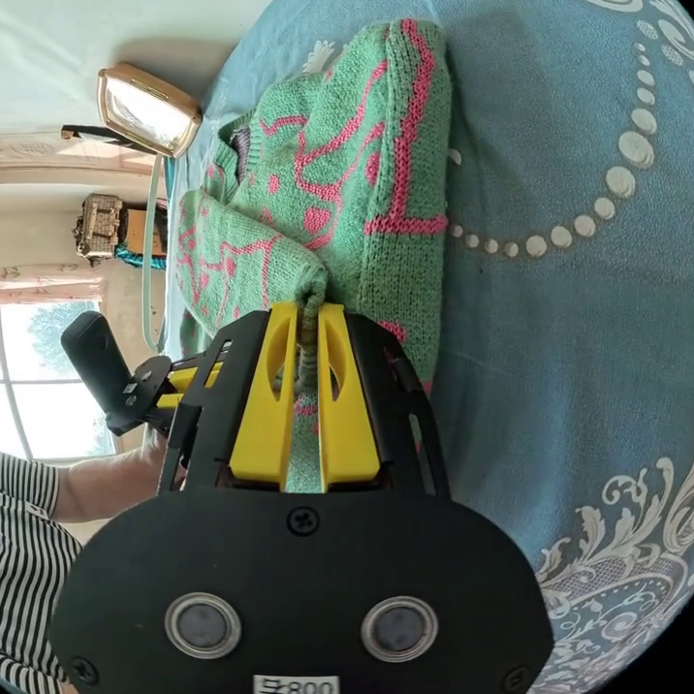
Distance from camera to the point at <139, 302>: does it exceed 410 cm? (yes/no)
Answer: no
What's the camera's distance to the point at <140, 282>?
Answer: Somewhere near 229 cm.
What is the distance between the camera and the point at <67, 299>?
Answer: 174 cm or so.
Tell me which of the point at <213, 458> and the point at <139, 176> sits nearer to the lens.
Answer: Should be the point at <213, 458>.
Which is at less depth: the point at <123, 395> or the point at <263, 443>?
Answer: Pretty sure it's the point at <263, 443>.
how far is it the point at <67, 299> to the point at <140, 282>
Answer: Straight line: 84 cm.
